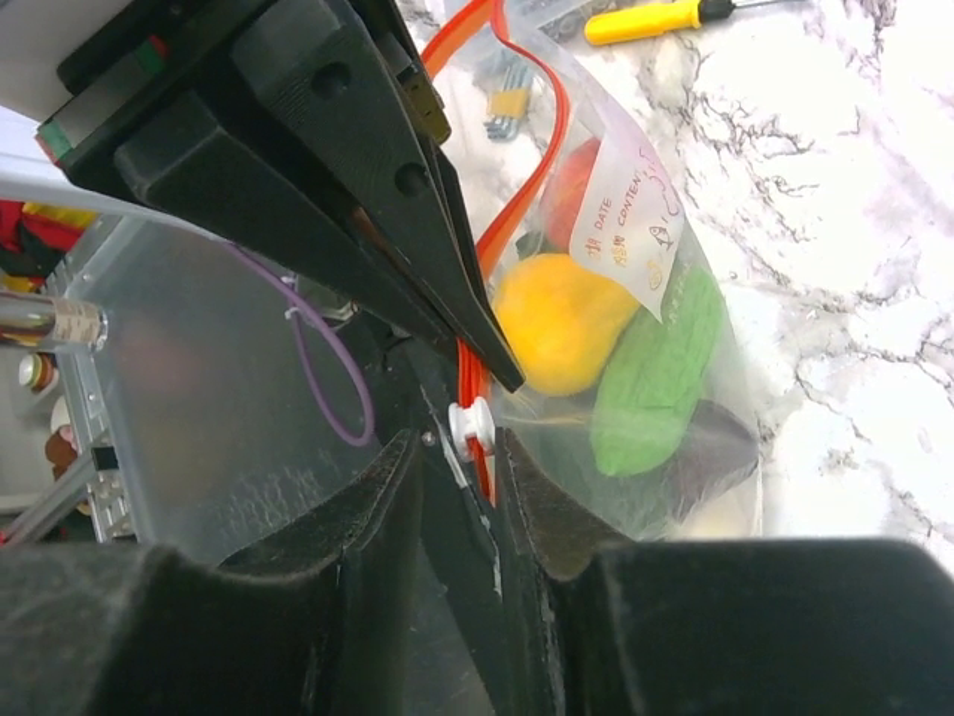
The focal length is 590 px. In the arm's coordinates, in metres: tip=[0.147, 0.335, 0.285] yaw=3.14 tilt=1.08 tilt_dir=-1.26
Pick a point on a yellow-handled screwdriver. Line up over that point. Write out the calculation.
Yellow-handled screwdriver: pixel (647, 23)
Going straight down, the gripper lands at: (484, 438)
Error right in the image: about -0.002 m
Error up in the image: about 0.278 m
Image right, in the arm's axes = (cos(yaw), sin(yaw)) = (cos(3.14), sin(3.14)) = (-1.000, 0.002)
Image up, in the arm's axes = (-sin(yaw), cos(yaw)) = (-0.002, -1.000)
Move = error right * image right + error up * image up = -0.002 * (-1.000, 0.002) + 0.278 * (-0.002, -1.000) = (0.001, -0.278) m
Goal = tip + move = (0.147, 0.335) + (0.001, -0.278) = (0.148, 0.057) m
Distance to move = sqrt(0.001^2 + (-0.278)^2) = 0.278 m
Already lined up (within 0.02 m)? 0.278 >= 0.02, so no
